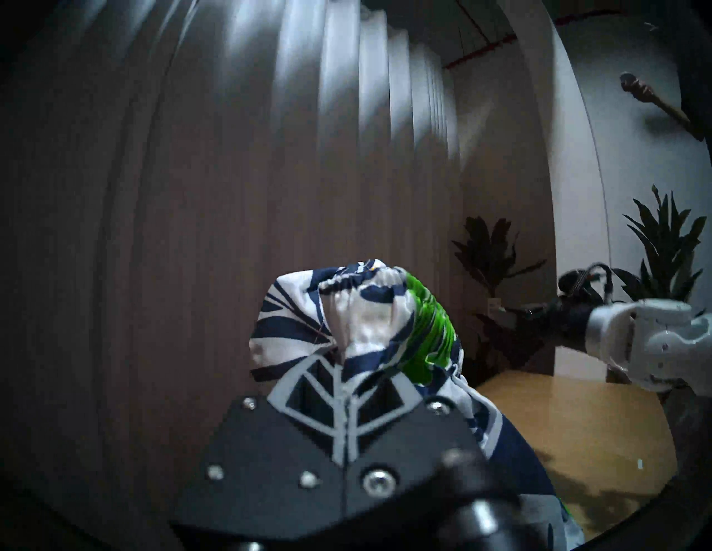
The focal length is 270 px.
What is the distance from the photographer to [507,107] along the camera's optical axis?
1.80m

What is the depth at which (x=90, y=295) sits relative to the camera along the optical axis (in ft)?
1.93

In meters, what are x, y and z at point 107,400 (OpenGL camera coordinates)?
(-0.643, -0.333, -0.583)

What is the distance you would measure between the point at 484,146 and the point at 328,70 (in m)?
1.30

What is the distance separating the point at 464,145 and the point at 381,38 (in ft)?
3.29

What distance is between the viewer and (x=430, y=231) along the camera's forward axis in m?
1.61

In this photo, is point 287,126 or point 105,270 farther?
point 287,126

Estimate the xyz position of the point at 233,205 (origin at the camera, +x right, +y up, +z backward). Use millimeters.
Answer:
(-396, 233, -886)

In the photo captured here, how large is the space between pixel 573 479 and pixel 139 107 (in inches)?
53.41

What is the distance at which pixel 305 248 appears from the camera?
107.9cm

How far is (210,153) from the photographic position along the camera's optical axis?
2.770ft

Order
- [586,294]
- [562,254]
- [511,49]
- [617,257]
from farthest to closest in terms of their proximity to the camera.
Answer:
[511,49] > [617,257] > [562,254] > [586,294]

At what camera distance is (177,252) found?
75.9cm

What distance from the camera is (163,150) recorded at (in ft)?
2.38

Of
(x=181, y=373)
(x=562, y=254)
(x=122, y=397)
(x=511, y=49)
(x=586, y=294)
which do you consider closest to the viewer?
(x=586, y=294)

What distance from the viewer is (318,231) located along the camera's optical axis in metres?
1.13

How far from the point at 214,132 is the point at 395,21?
174.1 cm

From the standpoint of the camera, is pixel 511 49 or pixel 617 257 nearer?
pixel 617 257

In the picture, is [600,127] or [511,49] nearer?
[600,127]

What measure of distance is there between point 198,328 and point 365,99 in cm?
136.3

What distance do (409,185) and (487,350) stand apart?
104.9 centimetres

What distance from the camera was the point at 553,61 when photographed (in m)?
1.00

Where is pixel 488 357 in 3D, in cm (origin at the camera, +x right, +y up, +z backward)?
(79.8, -48.6, -150.6)
